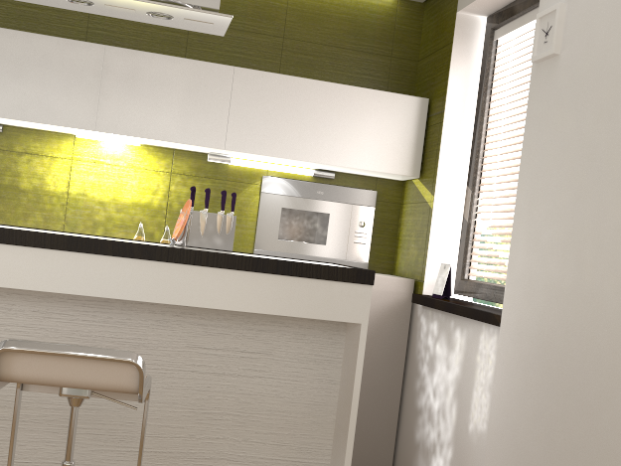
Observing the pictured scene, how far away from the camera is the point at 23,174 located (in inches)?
184

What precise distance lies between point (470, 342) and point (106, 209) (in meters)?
2.10

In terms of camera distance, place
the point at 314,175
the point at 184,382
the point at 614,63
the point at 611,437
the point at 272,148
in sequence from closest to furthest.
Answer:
the point at 611,437 → the point at 614,63 → the point at 184,382 → the point at 272,148 → the point at 314,175

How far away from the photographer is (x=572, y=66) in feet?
9.74

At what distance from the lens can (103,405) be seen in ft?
10.5

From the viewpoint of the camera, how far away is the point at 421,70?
5005 mm

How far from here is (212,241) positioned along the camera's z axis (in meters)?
4.72

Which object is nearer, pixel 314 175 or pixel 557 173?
pixel 557 173

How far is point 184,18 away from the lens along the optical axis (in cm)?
334

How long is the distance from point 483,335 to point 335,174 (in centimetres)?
162

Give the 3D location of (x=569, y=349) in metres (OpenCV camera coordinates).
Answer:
(0.82, 0.37, 2.75)

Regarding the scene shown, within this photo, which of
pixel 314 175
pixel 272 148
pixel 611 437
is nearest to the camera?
pixel 611 437

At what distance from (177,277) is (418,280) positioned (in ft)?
6.19

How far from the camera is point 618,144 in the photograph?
2.62 m

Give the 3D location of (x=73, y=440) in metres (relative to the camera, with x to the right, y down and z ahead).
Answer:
(-0.69, 0.60, 2.56)

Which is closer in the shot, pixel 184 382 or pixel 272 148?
pixel 184 382

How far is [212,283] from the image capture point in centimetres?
305

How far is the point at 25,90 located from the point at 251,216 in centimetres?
134

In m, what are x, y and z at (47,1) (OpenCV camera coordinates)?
(-0.98, -0.87, 3.35)

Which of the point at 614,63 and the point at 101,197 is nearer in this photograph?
the point at 614,63

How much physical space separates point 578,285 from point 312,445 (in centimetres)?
121

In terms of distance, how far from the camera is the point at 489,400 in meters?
3.56

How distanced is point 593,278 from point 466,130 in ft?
6.62
